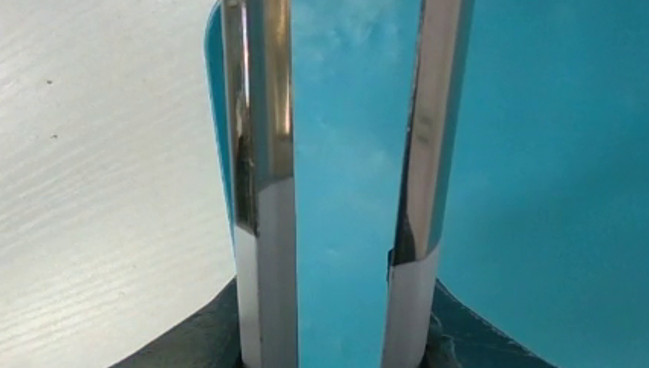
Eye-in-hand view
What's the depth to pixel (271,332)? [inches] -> 3.4
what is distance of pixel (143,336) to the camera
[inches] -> 10.6
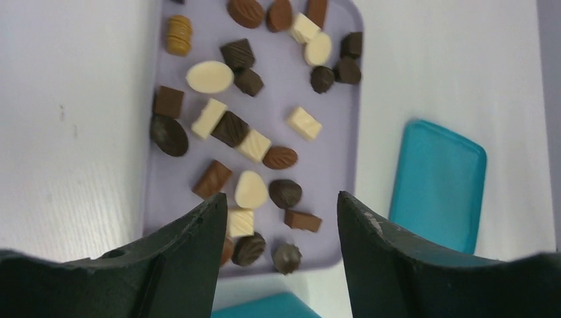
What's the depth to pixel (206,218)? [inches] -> 4.1
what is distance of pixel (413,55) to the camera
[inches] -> 15.3
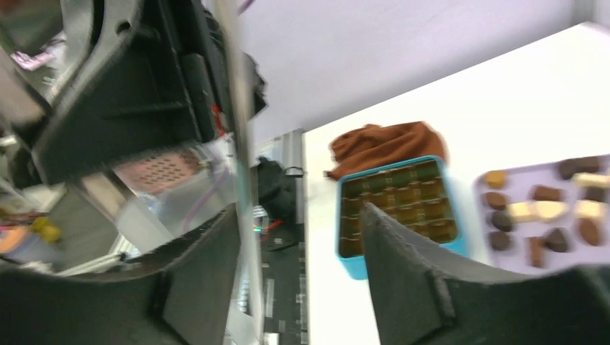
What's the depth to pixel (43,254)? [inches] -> 104.1
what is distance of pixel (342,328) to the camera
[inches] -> 17.6
